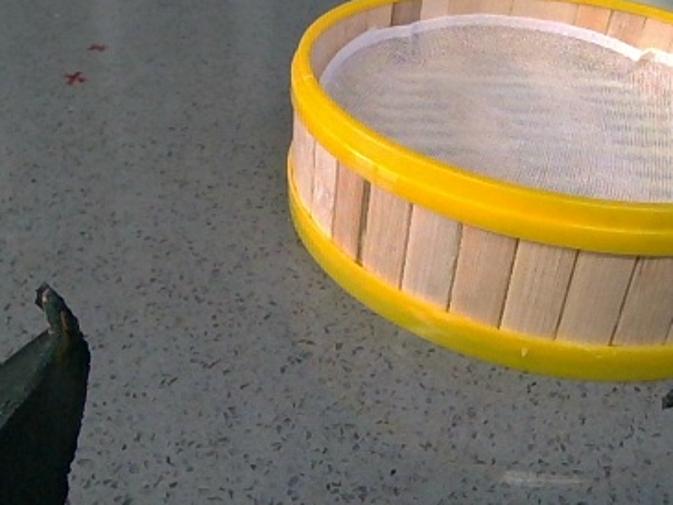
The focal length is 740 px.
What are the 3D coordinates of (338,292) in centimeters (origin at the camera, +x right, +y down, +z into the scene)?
(0.0, 1.4, 27.9)

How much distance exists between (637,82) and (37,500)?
0.361 metres

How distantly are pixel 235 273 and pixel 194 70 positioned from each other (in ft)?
0.658

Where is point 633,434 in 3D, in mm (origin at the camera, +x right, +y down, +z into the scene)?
(91, 55, 232)

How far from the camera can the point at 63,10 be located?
51.9 cm

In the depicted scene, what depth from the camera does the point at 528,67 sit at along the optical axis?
0.385 meters

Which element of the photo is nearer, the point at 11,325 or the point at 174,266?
the point at 11,325

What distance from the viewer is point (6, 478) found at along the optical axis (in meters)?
0.079

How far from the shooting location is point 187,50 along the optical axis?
1.529ft

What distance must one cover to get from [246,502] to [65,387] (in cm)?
12.5

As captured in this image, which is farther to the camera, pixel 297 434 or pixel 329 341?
pixel 329 341

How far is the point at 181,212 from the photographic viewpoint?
0.316 m

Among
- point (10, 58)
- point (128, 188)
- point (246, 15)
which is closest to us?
point (128, 188)

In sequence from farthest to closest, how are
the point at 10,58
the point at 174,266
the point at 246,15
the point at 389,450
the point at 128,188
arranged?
the point at 246,15
the point at 10,58
the point at 128,188
the point at 174,266
the point at 389,450

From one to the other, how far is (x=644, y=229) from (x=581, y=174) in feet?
0.306

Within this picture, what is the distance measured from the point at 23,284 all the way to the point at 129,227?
0.050 metres

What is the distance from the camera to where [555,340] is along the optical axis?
9.52 inches

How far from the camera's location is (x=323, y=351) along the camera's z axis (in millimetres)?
253

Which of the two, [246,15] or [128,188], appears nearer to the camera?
[128,188]

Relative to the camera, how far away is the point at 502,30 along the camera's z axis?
39.1 centimetres

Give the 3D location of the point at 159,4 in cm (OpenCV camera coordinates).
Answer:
(-13.5, -18.8, 54.3)

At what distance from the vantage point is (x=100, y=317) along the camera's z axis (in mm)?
260

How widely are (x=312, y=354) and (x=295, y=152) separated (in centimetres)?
8.8
